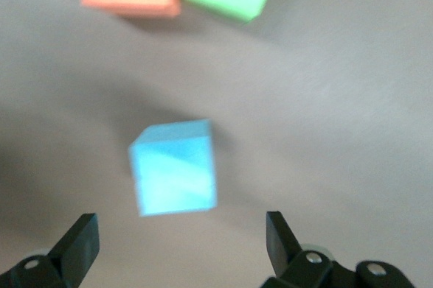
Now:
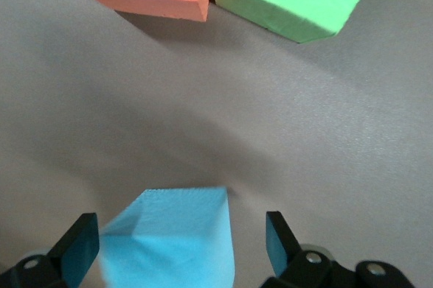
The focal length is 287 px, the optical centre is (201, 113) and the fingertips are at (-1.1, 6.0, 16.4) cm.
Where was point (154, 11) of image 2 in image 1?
[141, 12]
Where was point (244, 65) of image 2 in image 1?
[207, 44]
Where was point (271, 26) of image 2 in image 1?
[221, 15]
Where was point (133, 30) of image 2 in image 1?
[127, 26]
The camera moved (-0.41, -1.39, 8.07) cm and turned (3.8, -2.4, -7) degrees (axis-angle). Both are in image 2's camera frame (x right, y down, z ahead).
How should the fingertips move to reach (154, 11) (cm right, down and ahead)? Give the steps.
Match in image 1: (141, 12)
Lens distortion: small
With the camera's turn undone = (141, 12) rotated by (-3.8, 2.4, 7) degrees = (166, 28)
Parallax in y = 28 - 11 = 17 px
Pixels from centre = 28 - 113 = -85 px
Depth = (focal length * move down - pixels from centre * move ahead) / parallax = (287 * (-1.39) - (-85) * 8.07) / 17 = (-398.93 - (-685.95)) / 17 = 287.02 / 17 = 16.9 cm
Right of the camera = (x - centre x) * depth / focal length = (154 - 201) * 16.9 / 287 = -2.8 cm
Down from the camera = (y - centre y) * depth / focal length = (11 - 113) * 16.9 / 287 = -6.0 cm
Offset = (right, down, depth) - fingertips = (-2.8, -6.0, 16.9) - (-1.1, 6.0, 16.4) = (-1.7, -12.0, 0.5) cm
Is that point where the fingertips would close? no
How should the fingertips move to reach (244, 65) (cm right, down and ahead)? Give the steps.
Match in image 1: (207, 44)
Lens distortion: small
With the camera's turn undone = (207, 44) rotated by (-3.8, 2.4, 7) degrees = (226, 66)
Parallax in x = 226 - 244 = -18 px
Pixels from centre = 226 - 201 = 25 px
Depth = (focal length * move right - pixels from centre * move ahead) / parallax = (287 * (-0.41) - 25 * 8.07) / (-18) = (-117.67 - 201.75) / (-18) = -319.42 / (-18) = 17.7 cm
Right of the camera = (x - centre x) * depth / focal length = (244 - 201) * 17.7 / 287 = 2.7 cm
Down from the camera = (y - centre y) * depth / focal length = (65 - 113) * 17.7 / 287 = -3.0 cm
Offset = (right, down, depth) - fingertips = (2.7, -3.0, 17.7) - (-1.1, 6.0, 16.4) = (3.8, -9.0, 1.3) cm
Is that point where the fingertips would close? no
